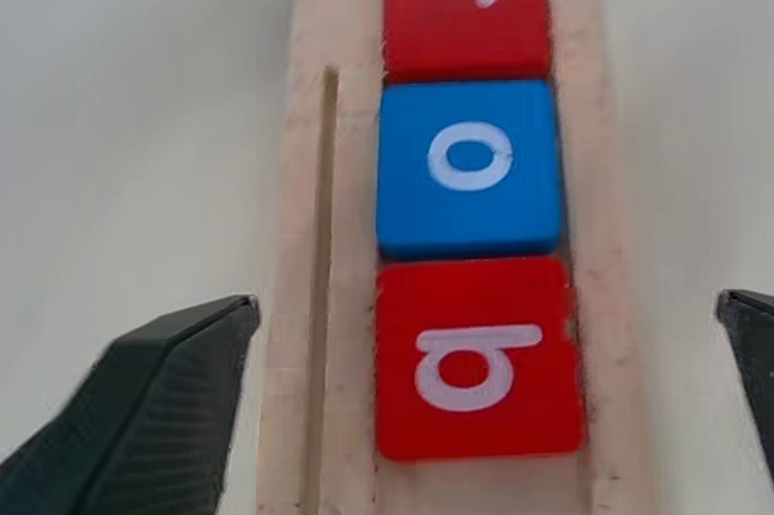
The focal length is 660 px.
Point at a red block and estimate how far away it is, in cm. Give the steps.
Pixel: (463, 0)
Edge pixels: (385, 11), (547, 6)
Apparent span = sqrt((547 - 385)**2 + (11 - 6)**2) = 162 px
Actual span ~ 3.1 cm
Depth = focal length * actual span / apparent span = 660 * 3.1 / 162 = 12.6 cm
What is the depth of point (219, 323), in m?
0.09
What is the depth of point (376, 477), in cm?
10.3
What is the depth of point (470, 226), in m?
0.11
